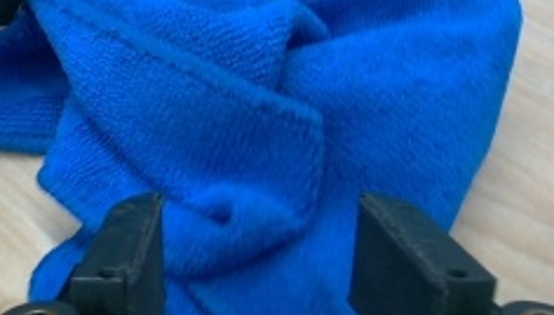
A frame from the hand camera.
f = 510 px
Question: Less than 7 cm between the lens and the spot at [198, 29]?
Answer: no

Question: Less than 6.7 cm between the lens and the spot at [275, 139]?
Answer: no

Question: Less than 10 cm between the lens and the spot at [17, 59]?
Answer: no

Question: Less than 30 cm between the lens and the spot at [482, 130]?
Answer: yes

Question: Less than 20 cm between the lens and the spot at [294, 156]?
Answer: yes

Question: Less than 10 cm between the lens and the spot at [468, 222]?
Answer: no

